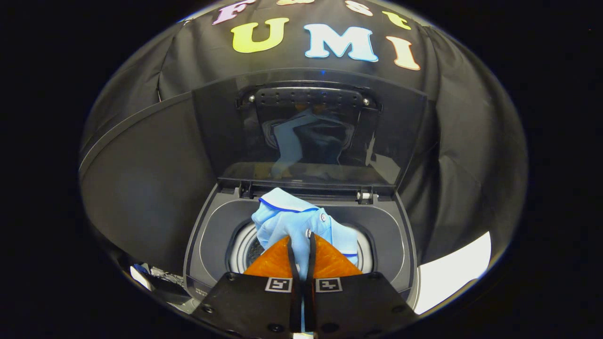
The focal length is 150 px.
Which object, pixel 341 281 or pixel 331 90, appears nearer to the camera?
pixel 341 281

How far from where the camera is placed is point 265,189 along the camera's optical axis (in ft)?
0.94

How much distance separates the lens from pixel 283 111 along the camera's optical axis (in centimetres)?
18.3

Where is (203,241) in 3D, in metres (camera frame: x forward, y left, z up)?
(0.178, 0.156, -0.115)

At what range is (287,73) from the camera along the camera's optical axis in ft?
0.46

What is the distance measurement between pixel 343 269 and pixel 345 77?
211 millimetres

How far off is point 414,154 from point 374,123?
36.30 inches

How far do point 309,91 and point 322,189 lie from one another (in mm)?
187

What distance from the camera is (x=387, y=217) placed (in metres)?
0.23

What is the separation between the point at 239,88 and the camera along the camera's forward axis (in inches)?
6.17

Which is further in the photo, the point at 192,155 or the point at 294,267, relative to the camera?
the point at 192,155

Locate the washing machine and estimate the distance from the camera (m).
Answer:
[211, 235], 0.202 m

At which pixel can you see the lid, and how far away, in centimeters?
(311, 127), 19.9 centimeters

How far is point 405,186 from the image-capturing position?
948mm

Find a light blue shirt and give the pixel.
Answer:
(294, 223)

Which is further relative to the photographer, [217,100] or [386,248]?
[386,248]

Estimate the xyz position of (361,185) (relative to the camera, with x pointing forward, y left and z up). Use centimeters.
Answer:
(26.4, -10.1, -2.0)

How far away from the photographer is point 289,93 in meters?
0.16

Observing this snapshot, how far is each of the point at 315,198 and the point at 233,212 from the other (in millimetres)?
160

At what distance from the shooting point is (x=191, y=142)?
0.694 ft
